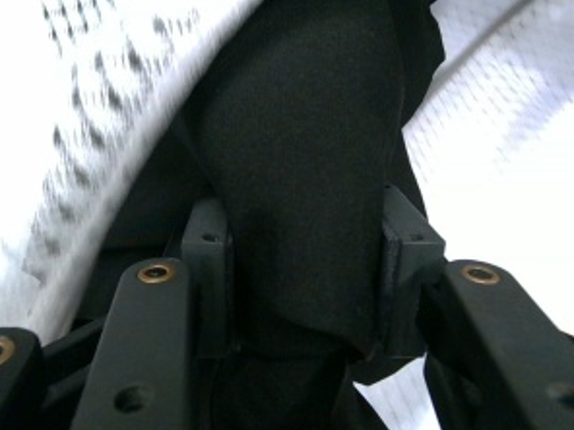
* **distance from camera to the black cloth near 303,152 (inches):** 3.1
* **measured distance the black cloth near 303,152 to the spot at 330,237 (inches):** 0.6
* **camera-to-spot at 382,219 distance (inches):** 3.3
